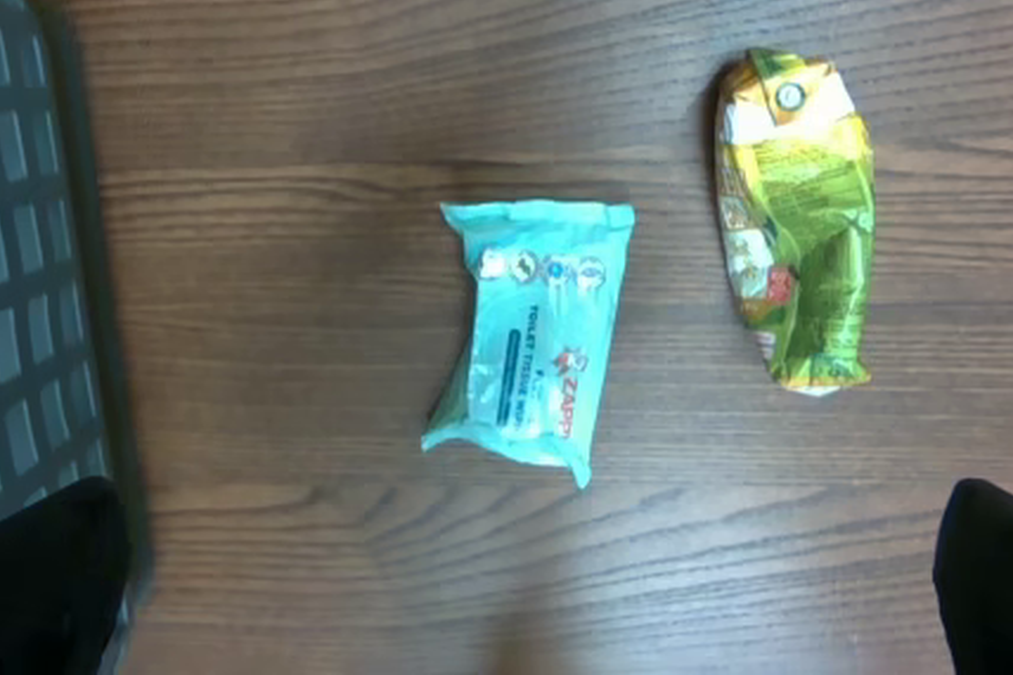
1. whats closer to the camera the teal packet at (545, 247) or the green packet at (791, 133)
green packet
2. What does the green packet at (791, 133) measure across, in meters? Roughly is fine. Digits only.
0.06
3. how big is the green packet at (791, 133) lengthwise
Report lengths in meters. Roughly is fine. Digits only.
0.13
